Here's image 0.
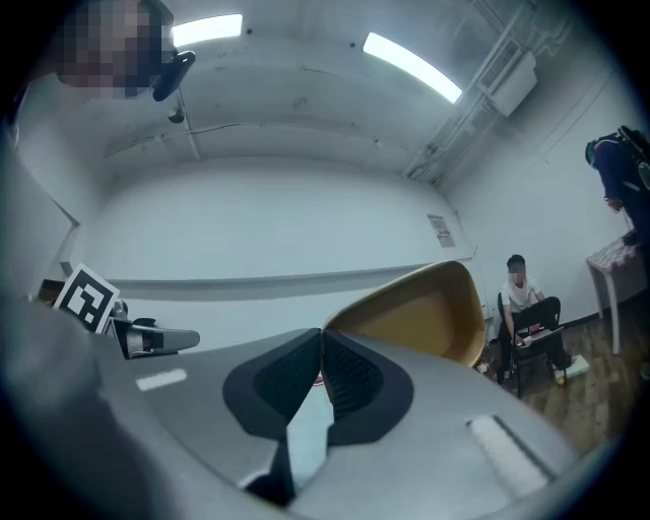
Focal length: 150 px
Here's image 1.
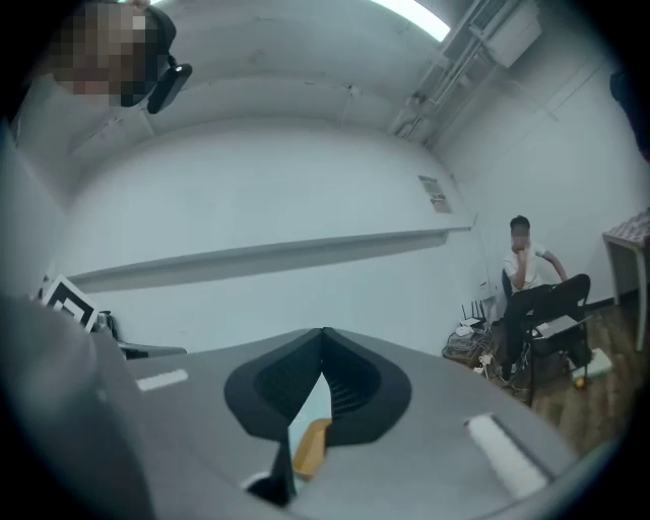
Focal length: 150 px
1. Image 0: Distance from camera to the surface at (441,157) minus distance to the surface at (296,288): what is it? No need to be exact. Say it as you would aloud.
two feet
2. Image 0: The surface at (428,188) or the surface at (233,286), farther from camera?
the surface at (428,188)
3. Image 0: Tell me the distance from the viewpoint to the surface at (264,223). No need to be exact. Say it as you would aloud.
five feet
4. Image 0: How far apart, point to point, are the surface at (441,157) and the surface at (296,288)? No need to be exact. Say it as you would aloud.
ten feet
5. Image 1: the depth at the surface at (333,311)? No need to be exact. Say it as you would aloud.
four feet
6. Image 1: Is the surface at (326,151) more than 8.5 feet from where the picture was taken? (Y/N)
N
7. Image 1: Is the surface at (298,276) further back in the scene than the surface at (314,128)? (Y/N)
N
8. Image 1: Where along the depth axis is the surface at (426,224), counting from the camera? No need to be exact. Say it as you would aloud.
four feet
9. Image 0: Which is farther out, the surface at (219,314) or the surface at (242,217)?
the surface at (242,217)
